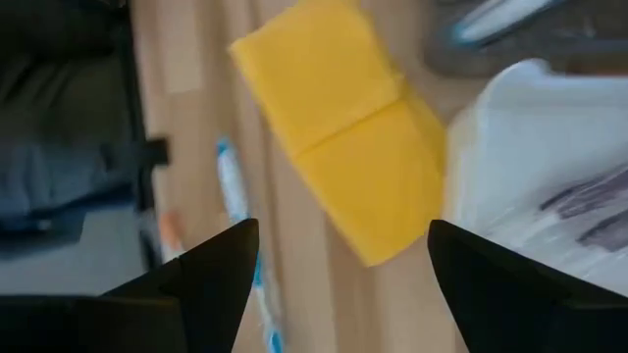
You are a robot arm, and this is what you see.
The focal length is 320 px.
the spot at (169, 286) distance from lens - 6 cm
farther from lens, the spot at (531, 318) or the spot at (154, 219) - the spot at (154, 219)
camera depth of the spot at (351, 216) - 24 cm
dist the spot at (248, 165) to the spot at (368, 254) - 12 cm
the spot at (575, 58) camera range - 22 cm
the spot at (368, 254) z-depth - 24 cm
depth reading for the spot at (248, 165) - 25 cm
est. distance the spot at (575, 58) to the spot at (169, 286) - 28 cm
